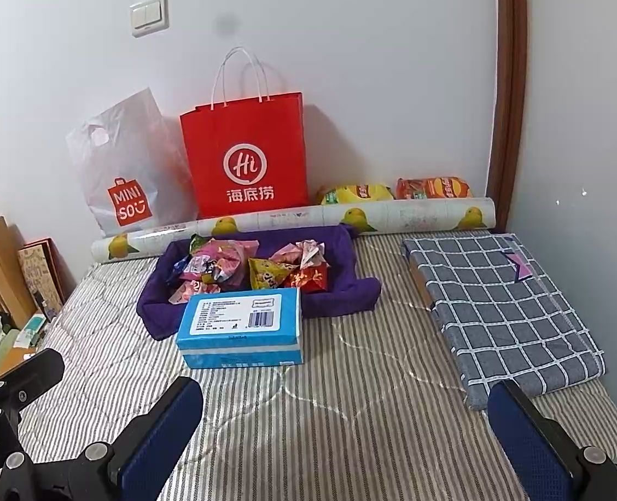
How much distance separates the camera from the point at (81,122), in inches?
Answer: Roughly 26.0 in
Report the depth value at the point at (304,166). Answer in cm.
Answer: Roughly 63.7 cm
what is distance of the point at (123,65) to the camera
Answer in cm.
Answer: Roughly 60.6 cm
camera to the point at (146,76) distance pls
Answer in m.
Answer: Roughly 0.627 m
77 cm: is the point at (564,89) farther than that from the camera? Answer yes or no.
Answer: No
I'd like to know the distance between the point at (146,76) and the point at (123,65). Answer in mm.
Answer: Roughly 73 mm
